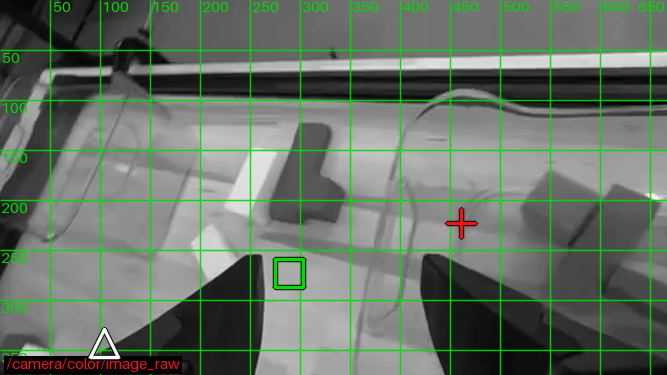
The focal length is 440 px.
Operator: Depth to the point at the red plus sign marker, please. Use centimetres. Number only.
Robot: 31.3
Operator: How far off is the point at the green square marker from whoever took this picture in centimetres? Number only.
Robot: 36.0
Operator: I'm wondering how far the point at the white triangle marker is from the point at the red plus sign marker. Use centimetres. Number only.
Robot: 36.6
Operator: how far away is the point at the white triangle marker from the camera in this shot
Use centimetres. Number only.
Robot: 42.4
